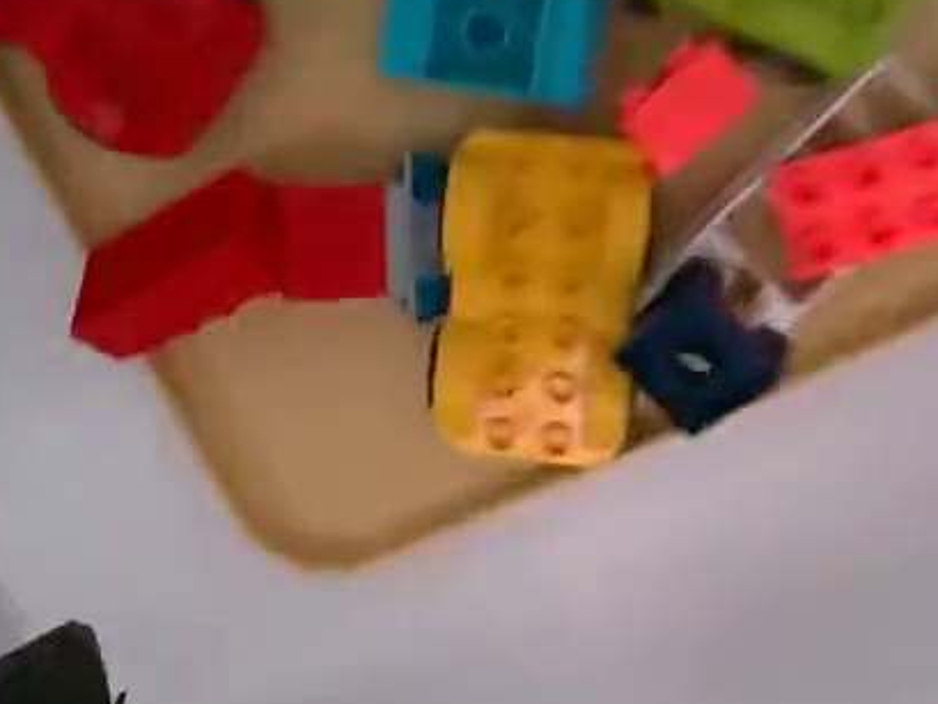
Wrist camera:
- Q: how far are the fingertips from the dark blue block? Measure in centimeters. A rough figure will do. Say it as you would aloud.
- Fifteen centimetres
